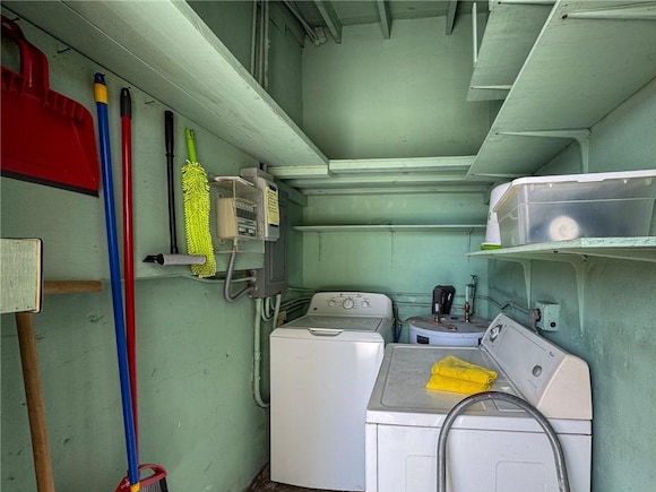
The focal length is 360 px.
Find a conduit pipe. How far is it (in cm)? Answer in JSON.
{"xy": [258, 346], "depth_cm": 235.9}
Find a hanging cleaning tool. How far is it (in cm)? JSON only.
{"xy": [128, 244], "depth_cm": 127.2}
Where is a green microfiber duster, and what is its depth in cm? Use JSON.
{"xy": [197, 210], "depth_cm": 156.1}
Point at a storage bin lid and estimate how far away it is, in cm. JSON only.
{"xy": [583, 180], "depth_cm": 102.7}
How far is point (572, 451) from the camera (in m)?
1.30
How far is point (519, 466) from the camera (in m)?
1.31
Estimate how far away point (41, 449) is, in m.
0.93
